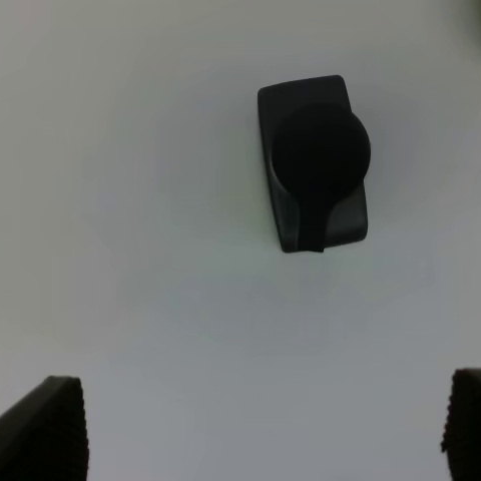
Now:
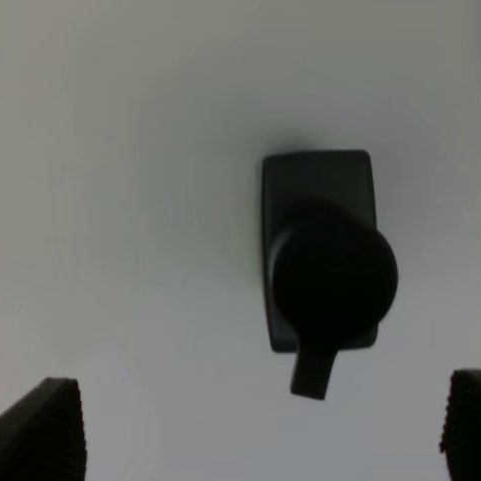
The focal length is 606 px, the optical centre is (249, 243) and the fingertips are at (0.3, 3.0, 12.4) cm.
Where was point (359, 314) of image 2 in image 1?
[345, 168]
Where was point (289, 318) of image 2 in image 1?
[287, 185]
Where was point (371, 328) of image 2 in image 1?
[358, 188]
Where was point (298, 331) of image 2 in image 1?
[296, 197]
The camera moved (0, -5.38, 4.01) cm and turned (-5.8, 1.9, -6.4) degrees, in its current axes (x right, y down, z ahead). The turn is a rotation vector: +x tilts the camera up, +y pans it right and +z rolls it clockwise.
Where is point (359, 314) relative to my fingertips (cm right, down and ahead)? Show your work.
Same point in image 1: (345, 168)
Lens distortion: small
Corrected for the turn = (345, 168) rotated by (5.8, -1.9, 6.4) degrees = (337, 116)
Disparity in y = 116 − 314 = -198 px
Pixels from centre = 116 − 243 = -127 px
Depth = (focal length × move down − pixels from centre × move ahead) ÷ disparity = (606 × (-5.38) − (-127) × 4.01) ÷ (-198) = (-3260.28 − (-509.27)) ÷ (-198) = -2751.01 ÷ (-198) = 13.9 cm
Right of the camera = (x − centre x) × depth ÷ focal length = (359 − 249) × 13.9 ÷ 606 = 2.5 cm
Down from the camera = (y − centre y) × depth ÷ focal length = (314 − 243) × 13.9 ÷ 606 = 1.6 cm
Offset = (right, down, depth) − fingertips = (2.5, 1.6, 13.9) − (0.3, 3.0, 12.4) = (2.2, -1.4, 1.5) cm
Is that point where the fingertips would close? no
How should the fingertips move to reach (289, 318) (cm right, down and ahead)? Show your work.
Same point in image 1: (287, 185)
Lens distortion: small
Corrected for the turn = (287, 185) rotated by (5.8, -1.9, 6.4) degrees = (277, 126)
Disparity in y = 126 − 318 = -192 px
Pixels from centre = 126 − 243 = -117 px
Depth = (focal length × move down − pixels from centre × move ahead) ÷ disparity = (606 × (-5.38) − (-117) × 4.01) ÷ (-192) = (-3260.28 − (-469.17)) ÷ (-192) = -2791.11 ÷ (-192) = 14.5 cm
Right of the camera = (x − centre x) × depth ÷ focal length = (289 − 249) × 14.5 ÷ 606 = 1.0 cm
Down from the camera = (y − centre y) × depth ÷ focal length = (318 − 243) × 14.5 ÷ 606 = 1.8 cm
Offset = (right, down, depth) − fingertips = (1.0, 1.8, 14.5) − (0.3, 3.0, 12.4) = (0.7, -1.2, 2.1) cm
Is that point where the fingertips would close? no
